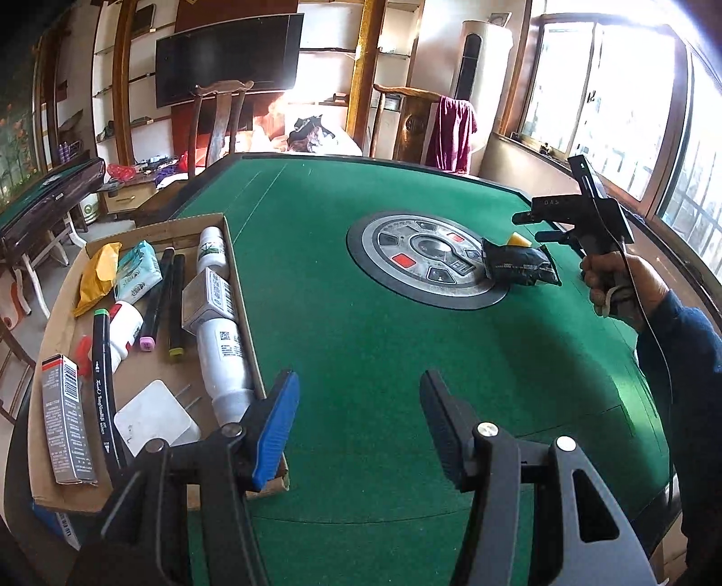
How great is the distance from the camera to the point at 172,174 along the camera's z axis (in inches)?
63.78

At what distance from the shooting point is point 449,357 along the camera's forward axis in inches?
9.25

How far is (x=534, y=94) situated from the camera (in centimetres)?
131.0

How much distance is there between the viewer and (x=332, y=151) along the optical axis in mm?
1687

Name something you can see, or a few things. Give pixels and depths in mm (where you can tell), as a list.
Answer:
- black snack pouch (518, 267): 315 mm
- yellow cylinder (518, 240): 357 mm
- cardboard tray (67, 288)
- green table (361, 315): 259 mm
- maroon cloth (451, 131): 1070 mm

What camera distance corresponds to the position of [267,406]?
8.9 cm

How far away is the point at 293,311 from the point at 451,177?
0.623 m

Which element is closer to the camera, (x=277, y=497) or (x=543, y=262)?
(x=277, y=497)

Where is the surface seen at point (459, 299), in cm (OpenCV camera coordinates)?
(10.9, -0.5, 29.4)

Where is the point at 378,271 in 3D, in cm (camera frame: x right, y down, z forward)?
(2.0, -3.6, 31.2)

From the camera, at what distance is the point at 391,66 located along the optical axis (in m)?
1.513

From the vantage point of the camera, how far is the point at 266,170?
1.762ft

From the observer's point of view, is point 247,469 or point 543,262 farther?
point 543,262

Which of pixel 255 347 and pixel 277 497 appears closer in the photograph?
pixel 277 497

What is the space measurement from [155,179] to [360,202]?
220.0 cm

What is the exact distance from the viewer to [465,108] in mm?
993

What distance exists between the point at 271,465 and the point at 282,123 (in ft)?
7.862

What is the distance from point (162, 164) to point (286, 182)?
2269 mm
